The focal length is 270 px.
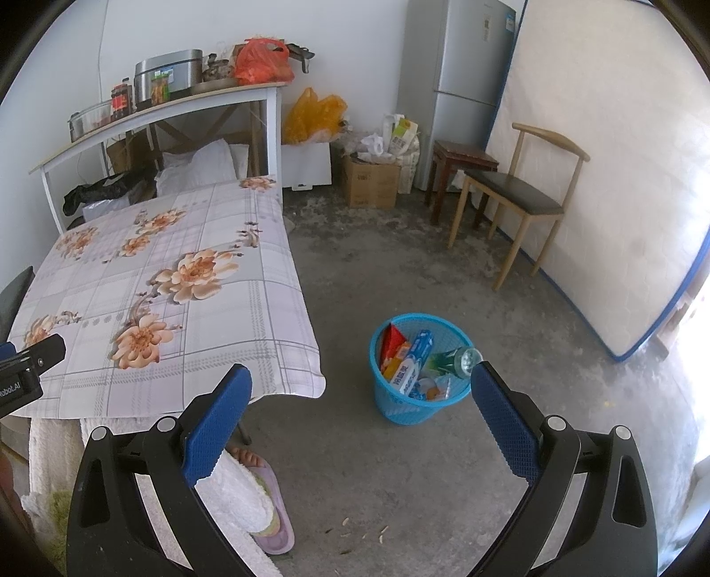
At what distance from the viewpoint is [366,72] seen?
155.8cm

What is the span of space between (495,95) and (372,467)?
2042 millimetres

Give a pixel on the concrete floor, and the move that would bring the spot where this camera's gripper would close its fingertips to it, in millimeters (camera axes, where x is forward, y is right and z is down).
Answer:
[399,488], offset (398, 86, 432)

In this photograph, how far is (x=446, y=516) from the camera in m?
0.47

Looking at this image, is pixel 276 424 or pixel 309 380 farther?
pixel 276 424

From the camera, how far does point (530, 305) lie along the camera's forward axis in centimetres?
104.6

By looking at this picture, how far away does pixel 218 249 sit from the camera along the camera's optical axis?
36.0 centimetres

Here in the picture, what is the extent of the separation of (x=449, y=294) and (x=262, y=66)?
1.15 meters

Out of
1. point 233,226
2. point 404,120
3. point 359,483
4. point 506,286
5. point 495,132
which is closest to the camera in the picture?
point 233,226

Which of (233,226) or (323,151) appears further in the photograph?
(323,151)

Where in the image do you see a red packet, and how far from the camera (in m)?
(392, 340), 0.634 m

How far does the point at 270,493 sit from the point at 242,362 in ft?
1.39

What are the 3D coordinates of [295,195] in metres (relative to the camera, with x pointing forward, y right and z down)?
(1.618, -0.422, -0.614)

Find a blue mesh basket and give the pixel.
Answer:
(421,382)

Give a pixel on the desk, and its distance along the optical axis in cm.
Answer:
[248, 311], 27.9 cm

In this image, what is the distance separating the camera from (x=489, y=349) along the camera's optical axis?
0.86m

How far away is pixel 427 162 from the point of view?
1.59 m

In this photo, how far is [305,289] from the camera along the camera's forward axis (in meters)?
1.00

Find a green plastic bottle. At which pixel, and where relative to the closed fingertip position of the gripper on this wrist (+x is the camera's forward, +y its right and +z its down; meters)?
[450, 360], offset (0.420, 0.185, 0.107)

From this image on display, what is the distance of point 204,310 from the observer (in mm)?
274

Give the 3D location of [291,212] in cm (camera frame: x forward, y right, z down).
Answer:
(144.0, -39.6, -44.6)

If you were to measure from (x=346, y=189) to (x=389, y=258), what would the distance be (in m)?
0.60
